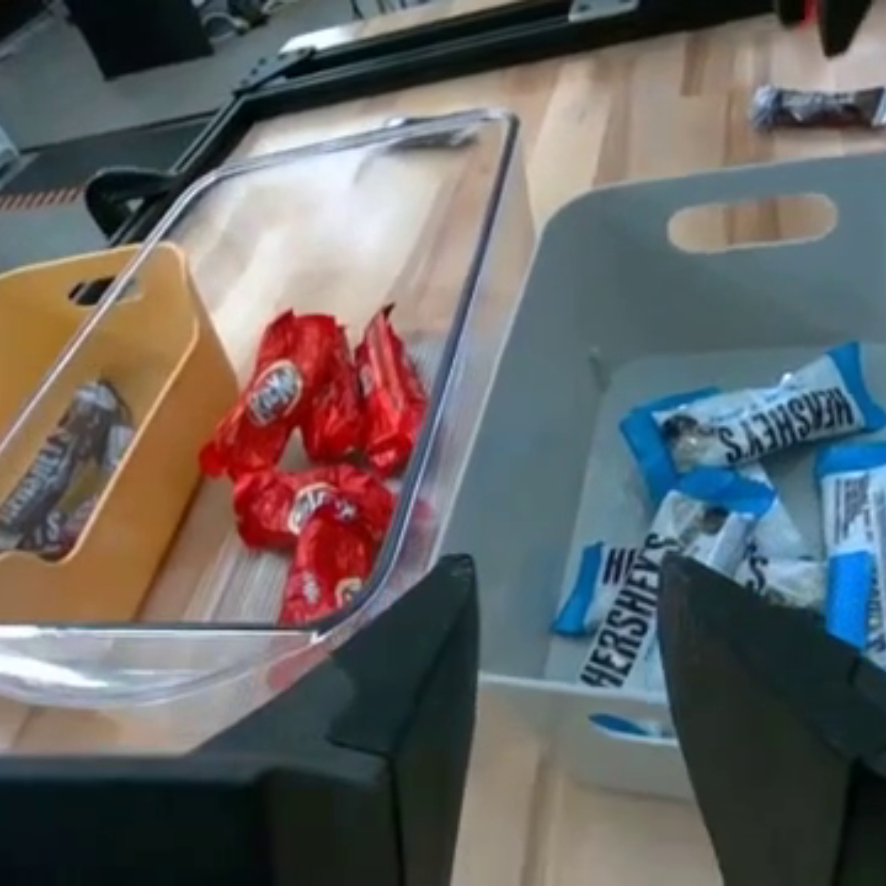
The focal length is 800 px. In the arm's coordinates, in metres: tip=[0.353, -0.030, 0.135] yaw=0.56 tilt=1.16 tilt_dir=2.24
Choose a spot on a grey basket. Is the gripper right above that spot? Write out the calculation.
Grey basket: at (650, 318)
Spot straight below the gripper: below the picture
Error right in the picture ~ 0.025 m
Error up in the picture ~ 0.204 m
Picture right, in the arm's axes = (cos(yaw), sin(yaw)) = (cos(0.56), sin(0.56)) = (0.847, 0.531)
Picture up, in the arm's axes = (-sin(yaw), cos(yaw)) = (-0.531, 0.847)
Move = error right * picture right + error up * picture up = 0.025 * (0.847, 0.531) + 0.204 * (-0.531, 0.847) = (-0.087, 0.186) m
New position = tip + move = (0.353, -0.030) + (-0.087, 0.186) = (0.266, 0.156) m
Length of the move = sqrt((-0.087)**2 + 0.186**2) = 0.205 m
Lined up (within 0.02 m)? 0.205 >= 0.02, so no
